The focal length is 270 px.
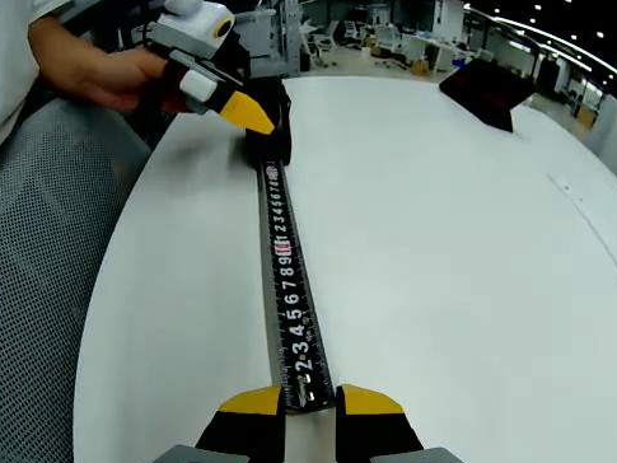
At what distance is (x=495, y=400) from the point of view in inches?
4.31

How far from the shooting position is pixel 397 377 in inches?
5.04

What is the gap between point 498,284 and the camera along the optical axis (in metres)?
0.168

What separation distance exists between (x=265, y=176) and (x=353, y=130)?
0.159m

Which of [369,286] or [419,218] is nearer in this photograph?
[369,286]

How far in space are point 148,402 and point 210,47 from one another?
1.041 feet

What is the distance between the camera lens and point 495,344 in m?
0.135

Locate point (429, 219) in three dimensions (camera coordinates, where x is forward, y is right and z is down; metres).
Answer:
(0.216, 0.104, -0.012)

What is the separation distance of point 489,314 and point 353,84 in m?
0.506

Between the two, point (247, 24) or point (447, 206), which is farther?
point (247, 24)

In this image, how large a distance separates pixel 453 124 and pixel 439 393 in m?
0.411

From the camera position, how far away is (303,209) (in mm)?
223

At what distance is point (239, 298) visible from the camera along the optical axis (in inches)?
6.49

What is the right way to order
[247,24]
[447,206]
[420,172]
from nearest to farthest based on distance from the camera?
[447,206] < [420,172] < [247,24]

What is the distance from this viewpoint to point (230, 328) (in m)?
0.150

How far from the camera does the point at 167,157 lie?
1.000 ft

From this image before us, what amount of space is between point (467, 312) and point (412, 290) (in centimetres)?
4.3

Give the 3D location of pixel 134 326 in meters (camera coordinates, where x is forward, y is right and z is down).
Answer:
(0.147, -0.119, 0.062)

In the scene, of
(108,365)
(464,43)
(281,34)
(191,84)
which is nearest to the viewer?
(108,365)

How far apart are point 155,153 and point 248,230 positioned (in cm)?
22.7

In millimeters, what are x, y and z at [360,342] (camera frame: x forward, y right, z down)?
(144, 30, 64)

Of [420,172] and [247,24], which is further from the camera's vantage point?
[247,24]

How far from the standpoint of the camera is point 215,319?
6.06 inches
